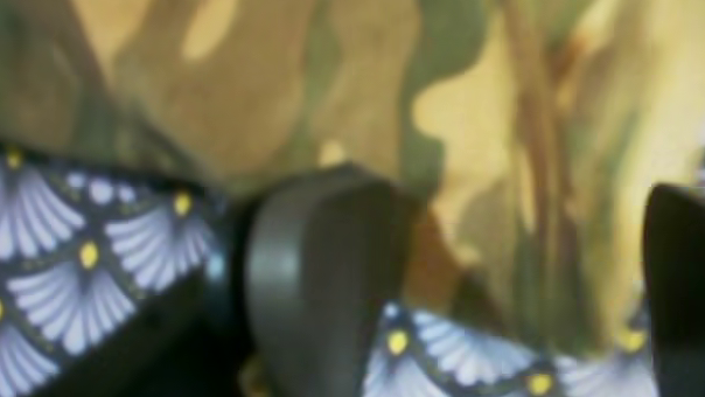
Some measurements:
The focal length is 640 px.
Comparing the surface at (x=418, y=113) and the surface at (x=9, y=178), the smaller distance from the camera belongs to the surface at (x=418, y=113).
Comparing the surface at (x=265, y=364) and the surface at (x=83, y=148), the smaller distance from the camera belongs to the surface at (x=265, y=364).
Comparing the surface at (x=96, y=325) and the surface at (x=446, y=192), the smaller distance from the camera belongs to the surface at (x=446, y=192).
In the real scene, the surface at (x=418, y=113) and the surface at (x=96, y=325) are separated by 9.9 centimeters, point to point.
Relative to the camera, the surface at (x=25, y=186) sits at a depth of 17.2 centimeters.
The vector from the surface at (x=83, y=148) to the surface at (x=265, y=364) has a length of 8.9 centimeters.
